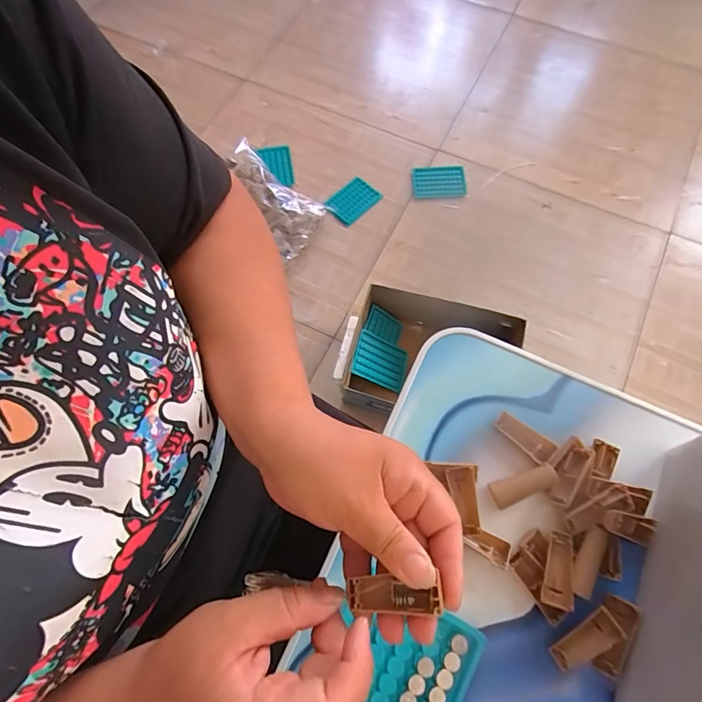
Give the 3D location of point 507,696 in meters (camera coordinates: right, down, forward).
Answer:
(0.108, 0.239, 0.294)

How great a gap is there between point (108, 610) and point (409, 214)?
1.006 meters

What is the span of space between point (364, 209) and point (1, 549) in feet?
3.287

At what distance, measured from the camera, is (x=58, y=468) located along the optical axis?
199 millimetres

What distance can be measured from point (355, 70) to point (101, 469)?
1342 millimetres

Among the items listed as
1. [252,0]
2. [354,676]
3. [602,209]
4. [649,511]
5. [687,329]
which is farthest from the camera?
[252,0]

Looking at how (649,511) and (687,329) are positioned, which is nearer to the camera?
(649,511)

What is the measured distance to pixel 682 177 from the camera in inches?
44.31

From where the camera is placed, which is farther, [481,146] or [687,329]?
[481,146]

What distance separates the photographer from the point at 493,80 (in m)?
1.244

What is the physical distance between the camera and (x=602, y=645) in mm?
296

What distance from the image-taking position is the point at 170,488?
244 millimetres

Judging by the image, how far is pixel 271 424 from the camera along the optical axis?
23.5 cm

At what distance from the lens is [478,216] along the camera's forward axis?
1.055 m

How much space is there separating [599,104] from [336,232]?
0.853 m

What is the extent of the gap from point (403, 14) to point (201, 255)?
4.877 ft

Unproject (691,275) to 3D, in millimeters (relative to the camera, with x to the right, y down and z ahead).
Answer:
(820, -181, 1023)

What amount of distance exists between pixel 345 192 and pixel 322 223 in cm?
11.9

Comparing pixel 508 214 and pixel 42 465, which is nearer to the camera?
pixel 42 465

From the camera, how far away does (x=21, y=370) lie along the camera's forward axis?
184 millimetres

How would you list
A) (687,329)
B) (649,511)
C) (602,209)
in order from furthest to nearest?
(602,209), (687,329), (649,511)

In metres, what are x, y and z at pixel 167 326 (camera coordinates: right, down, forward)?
(-0.096, -0.013, 0.223)

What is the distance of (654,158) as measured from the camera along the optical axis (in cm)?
115.2
